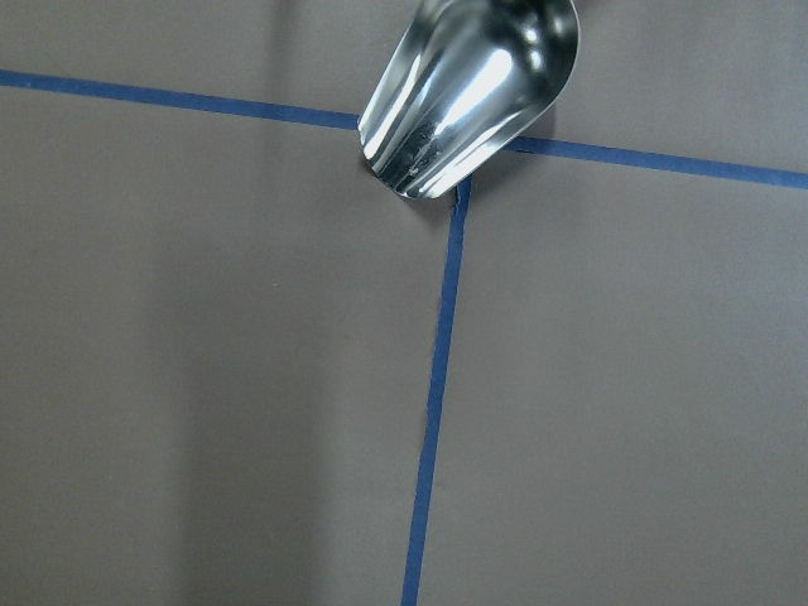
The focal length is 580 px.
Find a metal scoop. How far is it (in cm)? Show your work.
Position in the image: (477, 68)
Edge pixels: (396, 48), (530, 122)
Apparent size = √((530 − 396)² + (122 − 48)²) = 153 px
Actual size ≈ 9.0 cm
Depth = focal length × actual size ÷ apparent size = 580 × 9.0 ÷ 153 = 34.1 cm
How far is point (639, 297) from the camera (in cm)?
37.6
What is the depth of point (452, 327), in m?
0.376
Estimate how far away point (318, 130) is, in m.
0.375
